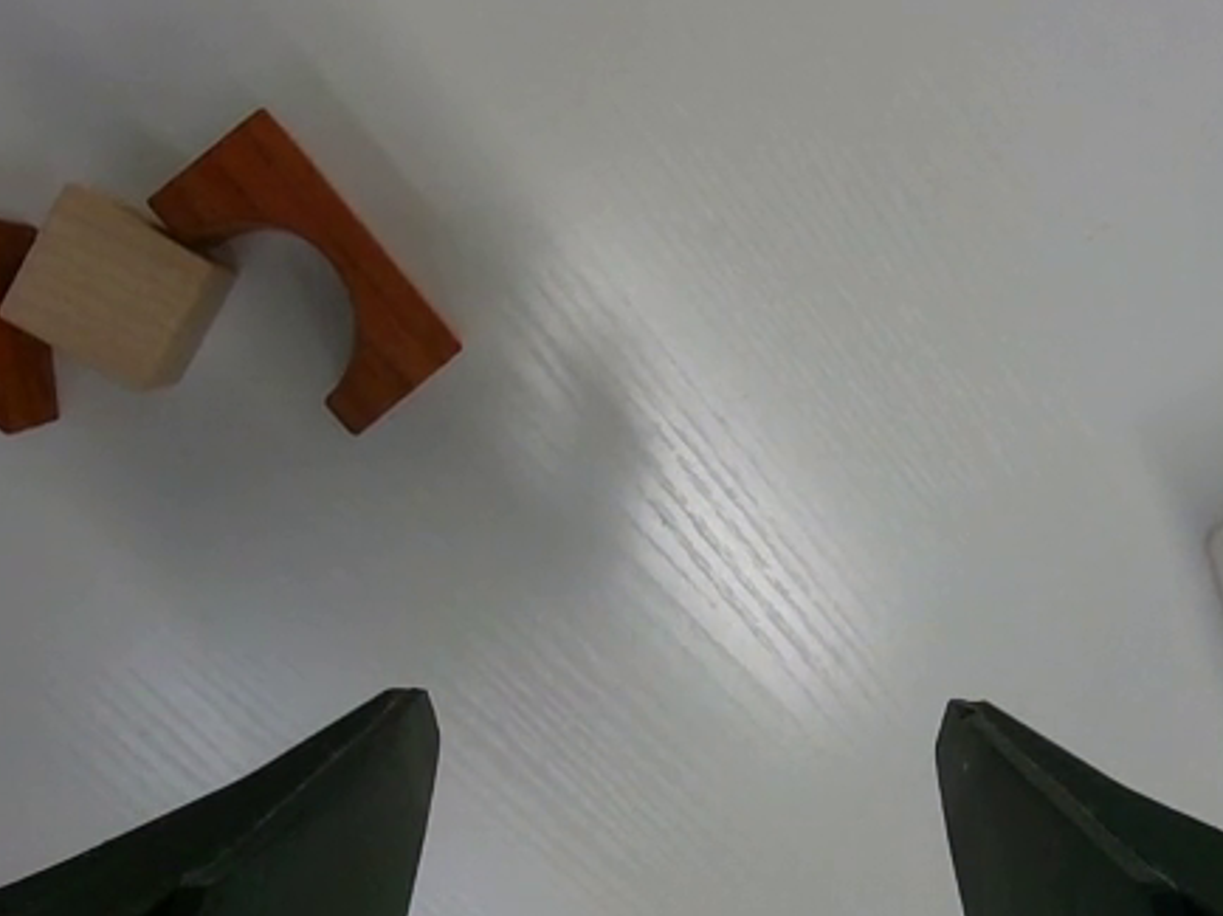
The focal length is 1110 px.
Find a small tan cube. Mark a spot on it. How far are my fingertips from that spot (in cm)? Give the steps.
Where the fingertips would meet: at (676, 730), depth ≈ 14.9 cm
Small tan cube: at (108, 288), depth ≈ 21.3 cm
Forward = object depth - fingertip depth = 21.3 - 14.9 = 6.4 cm
Right of the fingertips ≈ -11.1 cm
Down from the fingertips ≈ -7.6 cm
Straight-line distance = √(forward² + right² + down²) = √(6.4² + (-11.1)² + (-7.6)²) = 14.9 cm
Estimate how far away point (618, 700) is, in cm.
28.3
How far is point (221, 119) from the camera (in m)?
0.23
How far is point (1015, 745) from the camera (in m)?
0.12
